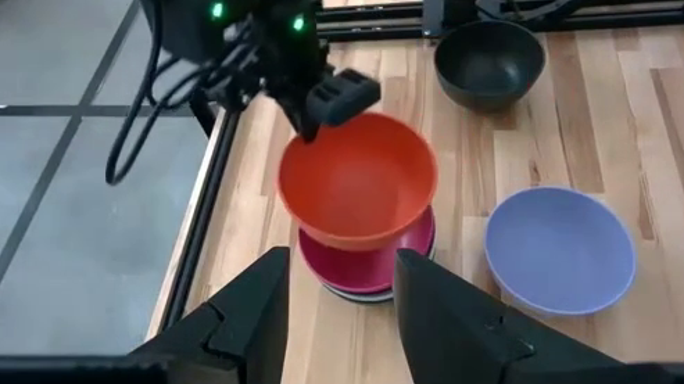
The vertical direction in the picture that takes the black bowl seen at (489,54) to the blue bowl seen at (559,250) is down.
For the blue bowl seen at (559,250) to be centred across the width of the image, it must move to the left.
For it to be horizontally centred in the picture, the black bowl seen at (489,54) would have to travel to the left.
